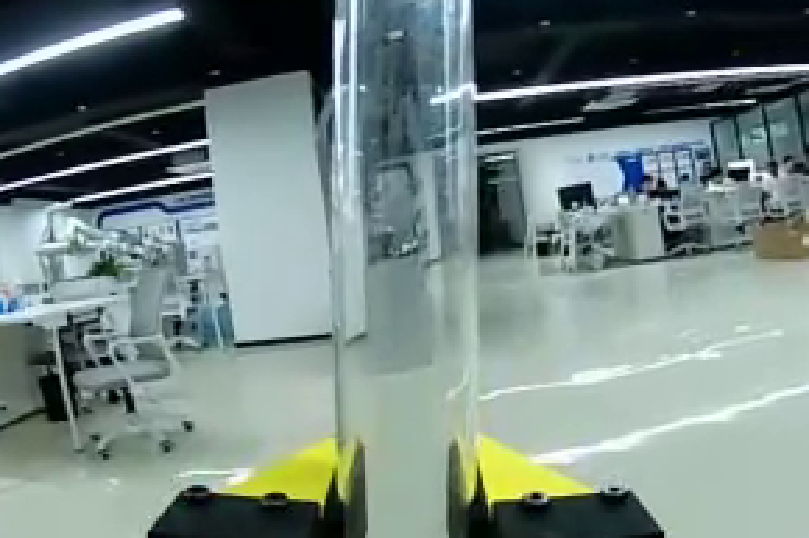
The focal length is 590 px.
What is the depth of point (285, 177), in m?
4.87
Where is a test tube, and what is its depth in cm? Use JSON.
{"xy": [400, 107], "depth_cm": 8.9}
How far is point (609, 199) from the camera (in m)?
5.47
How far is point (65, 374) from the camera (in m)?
2.70
